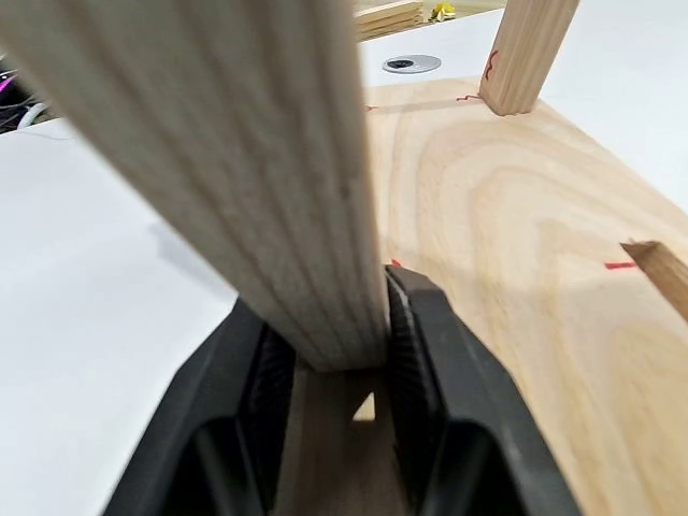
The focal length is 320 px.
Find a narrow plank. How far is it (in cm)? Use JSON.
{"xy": [533, 26], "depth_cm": 15.4}
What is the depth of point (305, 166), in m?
0.044
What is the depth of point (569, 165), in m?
0.143
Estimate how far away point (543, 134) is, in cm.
16.5
